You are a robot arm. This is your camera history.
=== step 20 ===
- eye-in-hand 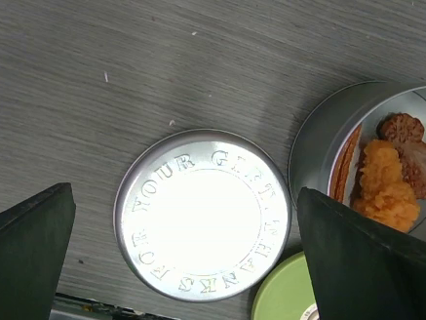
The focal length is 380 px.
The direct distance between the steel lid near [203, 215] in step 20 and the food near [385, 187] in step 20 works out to 5.2 in.
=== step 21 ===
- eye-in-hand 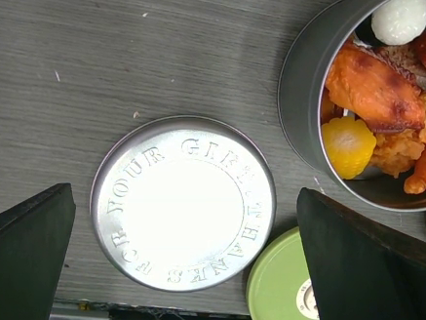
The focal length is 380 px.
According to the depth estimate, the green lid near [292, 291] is 12.1 in from the camera.
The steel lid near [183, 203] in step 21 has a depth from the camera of 10.5 in.
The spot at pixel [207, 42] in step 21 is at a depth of 9.9 in.
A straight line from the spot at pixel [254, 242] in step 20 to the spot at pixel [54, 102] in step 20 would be 6.9 in long.
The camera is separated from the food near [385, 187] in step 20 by 11.1 in.
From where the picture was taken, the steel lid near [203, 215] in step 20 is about 11.0 in away.
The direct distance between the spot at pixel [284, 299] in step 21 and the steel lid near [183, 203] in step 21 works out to 4.7 in.
